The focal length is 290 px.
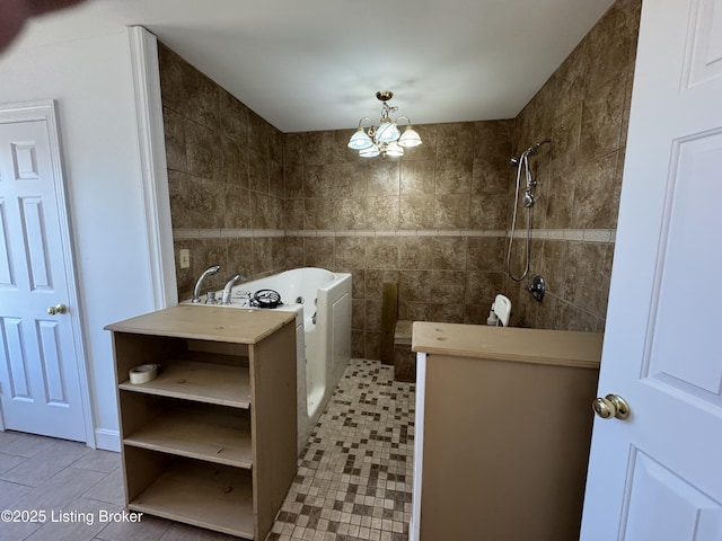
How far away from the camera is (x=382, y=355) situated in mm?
2982

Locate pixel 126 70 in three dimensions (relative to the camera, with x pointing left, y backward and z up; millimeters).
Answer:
(1201, -1473, 1027)

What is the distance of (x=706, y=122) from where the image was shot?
557mm

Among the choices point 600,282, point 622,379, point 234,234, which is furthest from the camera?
point 234,234

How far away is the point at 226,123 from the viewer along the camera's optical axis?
2143 mm

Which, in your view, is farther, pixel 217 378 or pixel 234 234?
pixel 234 234

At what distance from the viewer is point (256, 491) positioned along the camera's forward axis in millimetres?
1157

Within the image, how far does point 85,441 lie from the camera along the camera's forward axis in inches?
70.4

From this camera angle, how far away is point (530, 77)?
1898mm

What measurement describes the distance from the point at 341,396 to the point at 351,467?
757 mm

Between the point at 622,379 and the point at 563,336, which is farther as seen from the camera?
the point at 563,336

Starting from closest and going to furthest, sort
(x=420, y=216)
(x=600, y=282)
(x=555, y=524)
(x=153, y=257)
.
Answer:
(x=555, y=524) → (x=600, y=282) → (x=153, y=257) → (x=420, y=216)

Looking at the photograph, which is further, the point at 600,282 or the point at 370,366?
the point at 370,366

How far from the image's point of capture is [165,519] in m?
1.33

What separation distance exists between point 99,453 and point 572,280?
291 centimetres

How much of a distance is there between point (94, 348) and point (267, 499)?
4.47 feet

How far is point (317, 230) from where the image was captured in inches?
121

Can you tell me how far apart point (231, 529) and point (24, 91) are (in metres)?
2.49

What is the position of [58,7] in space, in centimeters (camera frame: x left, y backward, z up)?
(137, -129, 119)

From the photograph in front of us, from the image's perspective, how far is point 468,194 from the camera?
2.74m

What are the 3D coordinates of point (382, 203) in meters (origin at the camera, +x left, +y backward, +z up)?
(-0.22, -2.89, 0.68)

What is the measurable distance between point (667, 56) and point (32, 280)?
9.47 ft

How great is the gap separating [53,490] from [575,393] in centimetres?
244
